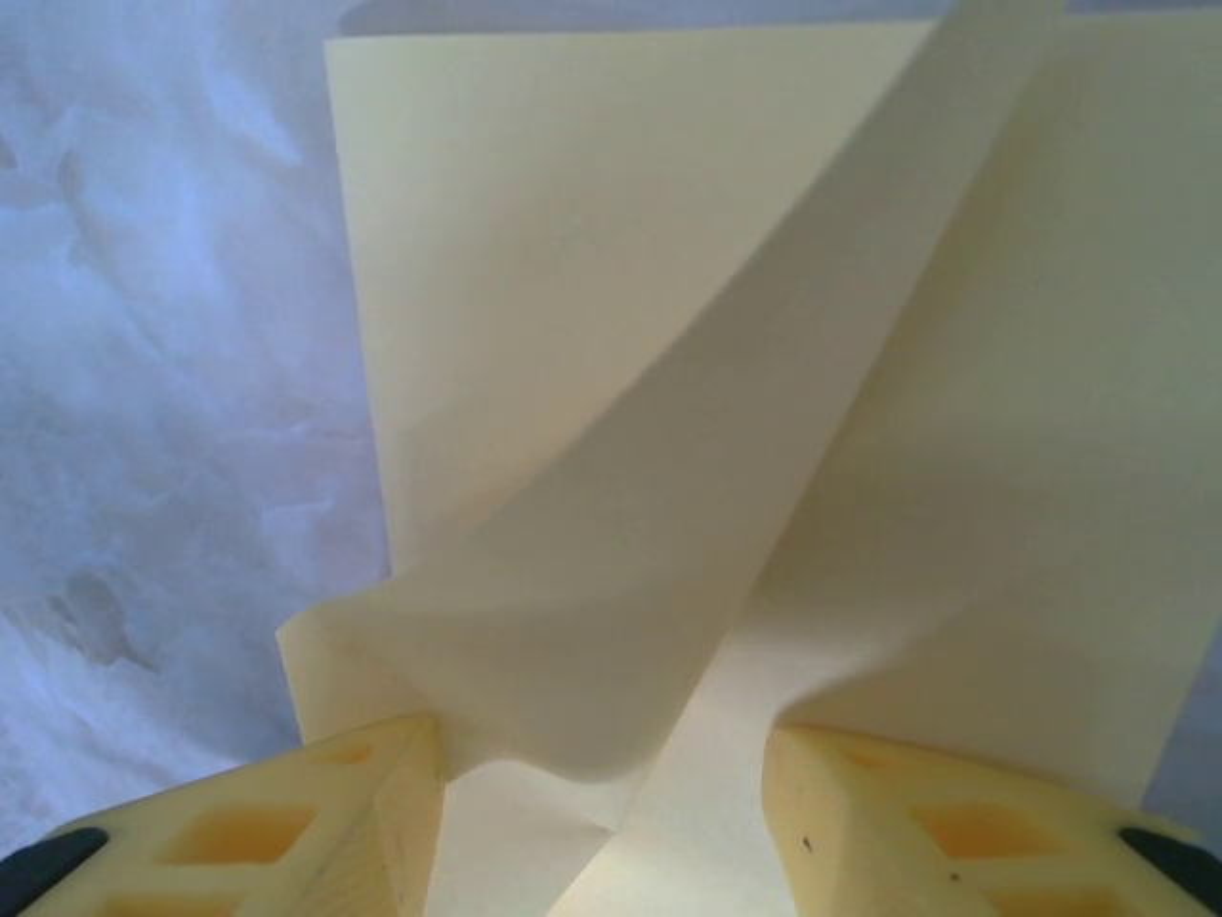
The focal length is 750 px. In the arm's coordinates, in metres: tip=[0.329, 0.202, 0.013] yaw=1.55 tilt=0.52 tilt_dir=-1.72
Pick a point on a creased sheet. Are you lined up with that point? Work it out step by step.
Creased sheet: pixel (558, 629)
Spot straight below the gripper: (626, 737)
Gap right in the image ≈ -0.008 m
Gap up in the image ≈ 0.015 m
Image right, in the arm's axes = (cos(yaw), sin(yaw)) = (cos(1.55), sin(1.55)) = (0.021, 1.000)
Image up, in the arm's axes = (-sin(yaw), cos(yaw)) = (-1.000, 0.021)
Move = gap right * image right + gap up * image up = -0.008 * (0.021, 1.000) + 0.015 * (-1.000, 0.021) = (-0.015, -0.008) m
New position = tip + move = (0.329, 0.202) + (-0.015, -0.008) = (0.314, 0.194) m
Distance to move = sqrt((-0.015)^2 + (-0.008)^2) = 0.017 m
Lined up (within 0.02 m)? 0.017 < 0.02, so yes
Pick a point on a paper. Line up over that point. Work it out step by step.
Paper: pixel (638, 277)
Spot straight below the gripper: (626, 737)
Gap right in the image ≈ 0.001 m
Gap up in the image ≈ 0.057 m
Image right, in the arm's axes = (cos(yaw), sin(yaw)) = (cos(1.55), sin(1.55)) = (0.021, 1.000)
Image up, in the arm's axes = (-sin(yaw), cos(yaw)) = (-1.000, 0.021)
Move = gap right * image right + gap up * image up = 0.001 * (0.021, 1.000) + 0.057 * (-1.000, 0.021) = (-0.057, 0.002) m
New position = tip + move = (0.329, 0.202) + (-0.057, 0.002) = (0.272, 0.204) m
Distance to move = sqrt((-0.057)^2 + 0.002^2) = 0.057 m
Lined up to begin with (within 0.02 m)? 0.057 >= 0.02, so no
